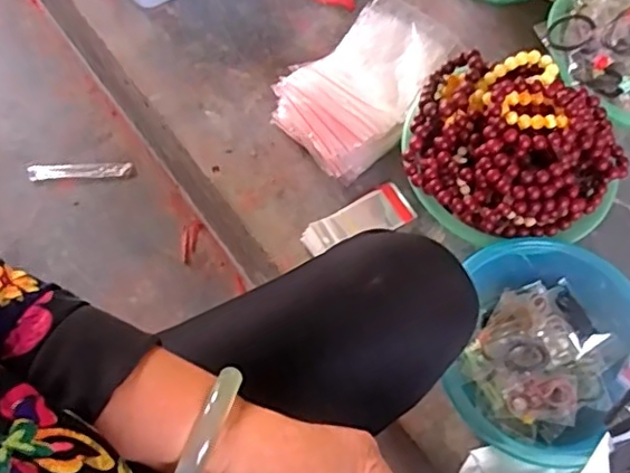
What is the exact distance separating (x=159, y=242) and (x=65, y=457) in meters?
0.70

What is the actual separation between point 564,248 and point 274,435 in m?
0.46

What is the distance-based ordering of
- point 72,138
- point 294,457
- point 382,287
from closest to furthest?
point 294,457
point 382,287
point 72,138

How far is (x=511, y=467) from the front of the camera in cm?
61.9

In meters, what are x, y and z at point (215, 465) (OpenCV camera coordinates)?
(-0.053, 0.122, 0.339)

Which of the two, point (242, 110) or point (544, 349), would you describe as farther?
point (242, 110)

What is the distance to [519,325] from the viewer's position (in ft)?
2.25

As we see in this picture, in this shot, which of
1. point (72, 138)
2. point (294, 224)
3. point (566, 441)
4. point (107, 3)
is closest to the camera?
point (566, 441)

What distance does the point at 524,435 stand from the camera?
0.65 m

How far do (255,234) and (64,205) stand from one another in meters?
0.38

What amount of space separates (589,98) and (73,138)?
29.66 inches

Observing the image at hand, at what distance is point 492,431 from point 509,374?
61 millimetres

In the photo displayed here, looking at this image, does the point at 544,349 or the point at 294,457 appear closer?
the point at 294,457

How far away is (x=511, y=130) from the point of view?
0.65 meters

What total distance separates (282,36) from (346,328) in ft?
1.67

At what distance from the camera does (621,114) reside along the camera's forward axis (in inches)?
30.58

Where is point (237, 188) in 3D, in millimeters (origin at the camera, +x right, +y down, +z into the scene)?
(-94, -58, 778)

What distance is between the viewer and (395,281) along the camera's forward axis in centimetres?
48.3

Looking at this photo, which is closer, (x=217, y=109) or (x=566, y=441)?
(x=566, y=441)

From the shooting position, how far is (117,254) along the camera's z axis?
3.110 ft

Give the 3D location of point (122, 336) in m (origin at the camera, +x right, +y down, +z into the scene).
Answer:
(-0.107, 0.055, 0.353)

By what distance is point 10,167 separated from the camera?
99.2 centimetres

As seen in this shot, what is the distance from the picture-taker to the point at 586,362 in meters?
0.68
